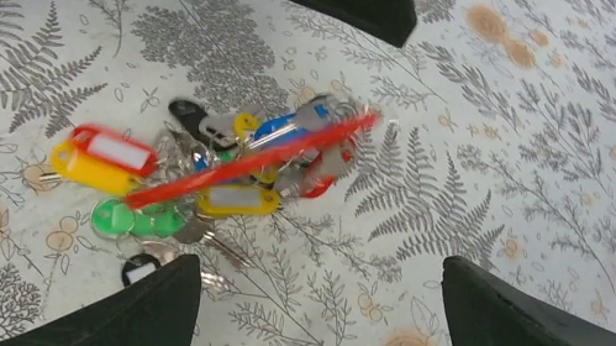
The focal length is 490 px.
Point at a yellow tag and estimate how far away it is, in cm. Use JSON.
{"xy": [80, 168], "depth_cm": 25.6}
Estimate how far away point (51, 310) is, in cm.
24.1
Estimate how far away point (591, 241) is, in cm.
37.2
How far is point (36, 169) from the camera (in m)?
0.26
